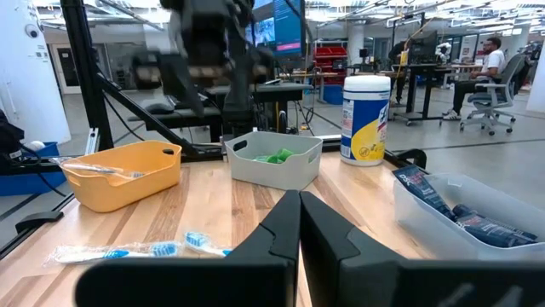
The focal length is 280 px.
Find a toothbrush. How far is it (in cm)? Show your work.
Position in the image: (162, 250)
Edges: (55, 258), (177, 248)
Size in pixels = sqrt((177 - 55)^2 + (258 - 248)^2) = 122 px
Physical size ≈ 17.3 cm
Distance from the camera = focal length * physical size / size in pixels = 280 * 17.3 / 122 = 39.7 cm
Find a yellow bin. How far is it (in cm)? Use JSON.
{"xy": [105, 192], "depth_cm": 47.9}
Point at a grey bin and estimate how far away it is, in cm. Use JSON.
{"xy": [290, 175], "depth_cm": 55.3}
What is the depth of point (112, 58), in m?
4.50
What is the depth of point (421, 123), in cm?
441.5
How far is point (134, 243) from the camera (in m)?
0.41
